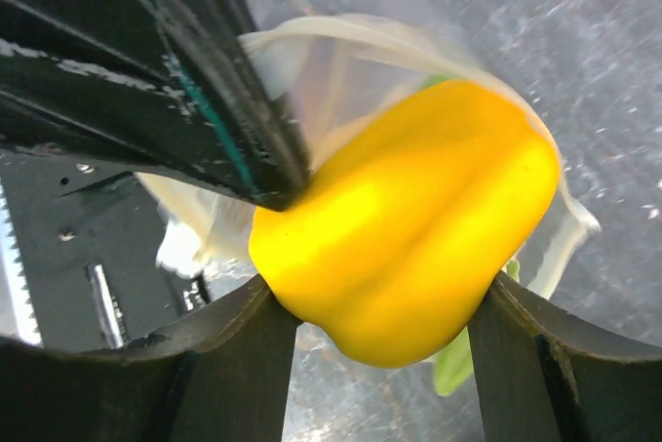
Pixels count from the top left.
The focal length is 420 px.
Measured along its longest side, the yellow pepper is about 8.0 cm.
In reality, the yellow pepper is 5.4 cm wide.
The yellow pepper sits 10.1 cm from the camera.
